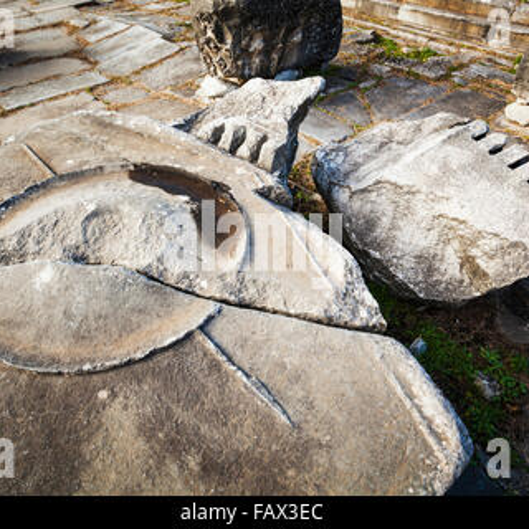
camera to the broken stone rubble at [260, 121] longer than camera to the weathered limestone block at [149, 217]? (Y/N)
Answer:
Y.
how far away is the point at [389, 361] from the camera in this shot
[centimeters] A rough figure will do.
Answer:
About 142cm.
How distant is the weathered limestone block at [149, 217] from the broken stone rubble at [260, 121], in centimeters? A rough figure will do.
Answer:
About 79cm.
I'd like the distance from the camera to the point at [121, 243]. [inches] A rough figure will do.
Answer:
About 65in.
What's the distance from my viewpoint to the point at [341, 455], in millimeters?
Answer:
About 1246mm.
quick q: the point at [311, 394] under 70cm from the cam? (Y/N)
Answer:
N.
